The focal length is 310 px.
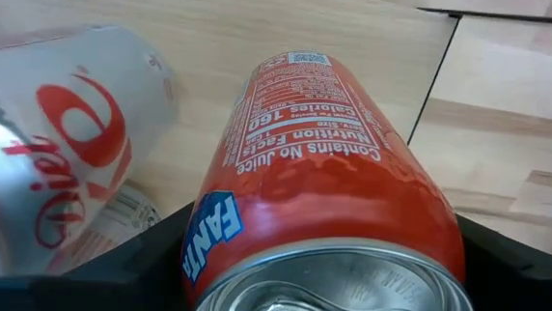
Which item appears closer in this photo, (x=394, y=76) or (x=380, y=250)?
(x=380, y=250)

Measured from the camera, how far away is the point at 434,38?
0.557ft

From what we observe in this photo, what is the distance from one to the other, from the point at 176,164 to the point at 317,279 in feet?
0.513

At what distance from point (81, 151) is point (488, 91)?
26.3 centimetres

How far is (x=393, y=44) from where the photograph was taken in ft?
0.563

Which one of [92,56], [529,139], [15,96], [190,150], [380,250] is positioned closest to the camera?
[380,250]

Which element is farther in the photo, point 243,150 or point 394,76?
point 394,76

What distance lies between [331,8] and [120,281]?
0.523ft

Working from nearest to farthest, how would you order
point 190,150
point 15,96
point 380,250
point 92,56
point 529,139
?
point 380,250
point 15,96
point 92,56
point 190,150
point 529,139

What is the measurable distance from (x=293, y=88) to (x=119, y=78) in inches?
2.70

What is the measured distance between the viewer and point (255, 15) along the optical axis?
0.167 meters

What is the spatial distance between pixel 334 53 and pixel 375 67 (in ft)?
0.083

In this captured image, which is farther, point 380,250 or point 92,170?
point 92,170

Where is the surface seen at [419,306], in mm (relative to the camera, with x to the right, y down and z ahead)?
(34, 36, 72)

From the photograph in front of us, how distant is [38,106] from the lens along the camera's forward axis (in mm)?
85

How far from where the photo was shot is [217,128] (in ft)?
0.637

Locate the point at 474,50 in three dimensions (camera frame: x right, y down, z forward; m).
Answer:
(0.142, -0.075, 0.220)

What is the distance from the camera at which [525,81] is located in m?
0.228

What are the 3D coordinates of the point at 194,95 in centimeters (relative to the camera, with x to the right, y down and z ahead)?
(-4.8, -3.5, 18.6)

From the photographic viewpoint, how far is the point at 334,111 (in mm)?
94

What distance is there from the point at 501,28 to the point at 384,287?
229 millimetres

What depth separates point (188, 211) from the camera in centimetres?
8.9

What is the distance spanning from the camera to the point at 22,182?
7.6cm
